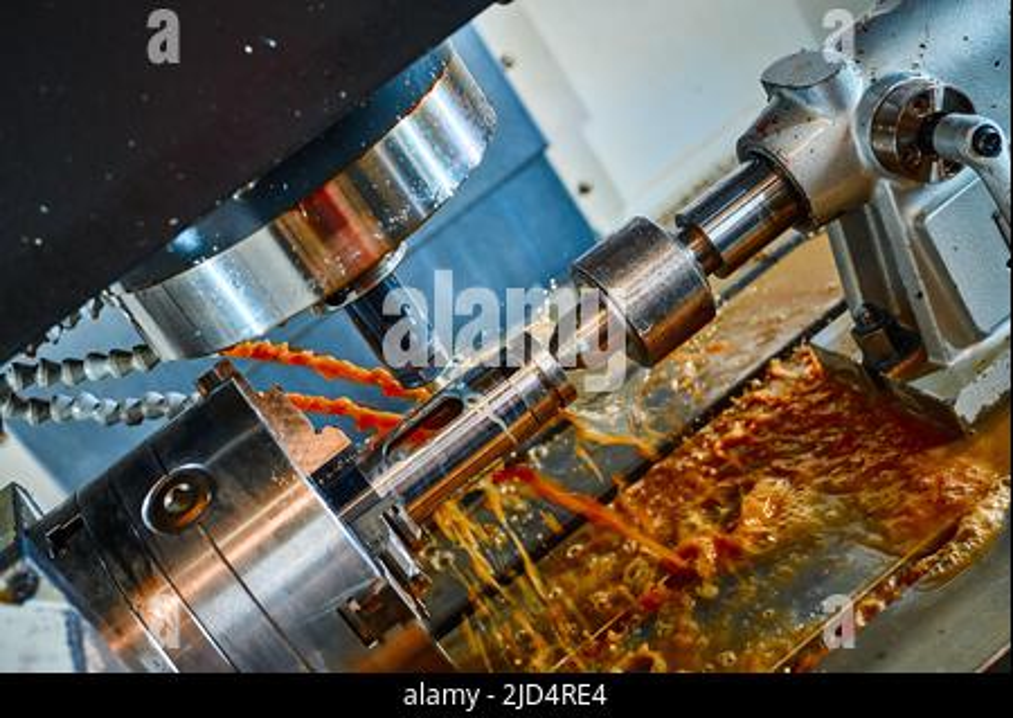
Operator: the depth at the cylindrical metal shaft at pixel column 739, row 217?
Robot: Looks like 80.9 centimetres.
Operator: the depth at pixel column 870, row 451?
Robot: Looks like 88.7 centimetres.
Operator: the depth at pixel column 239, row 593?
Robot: Looks like 69.2 centimetres.
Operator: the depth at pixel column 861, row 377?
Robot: Looks like 91.8 centimetres.
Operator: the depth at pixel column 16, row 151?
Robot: Looks like 58.8 centimetres.
